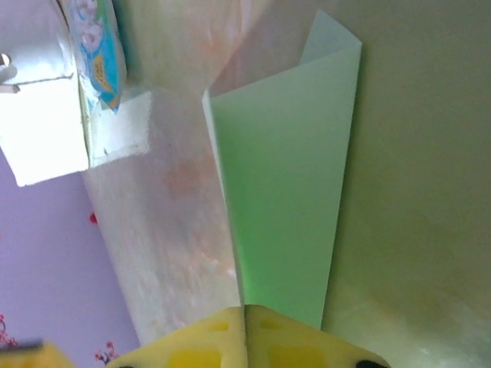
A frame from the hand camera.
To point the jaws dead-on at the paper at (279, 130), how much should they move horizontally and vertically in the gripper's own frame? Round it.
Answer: It's 0.01 meters right and 0.04 meters up in the gripper's frame.
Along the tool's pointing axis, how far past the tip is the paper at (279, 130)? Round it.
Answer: It's 0.02 meters.
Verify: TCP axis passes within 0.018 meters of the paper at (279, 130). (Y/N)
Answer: N
